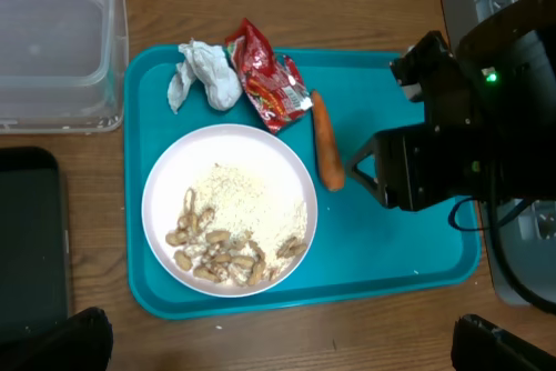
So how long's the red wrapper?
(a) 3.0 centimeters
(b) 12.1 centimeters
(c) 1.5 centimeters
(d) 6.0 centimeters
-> b
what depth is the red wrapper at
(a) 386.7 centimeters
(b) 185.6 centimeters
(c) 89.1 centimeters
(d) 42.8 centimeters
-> d
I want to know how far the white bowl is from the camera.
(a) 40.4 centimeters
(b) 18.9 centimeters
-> a
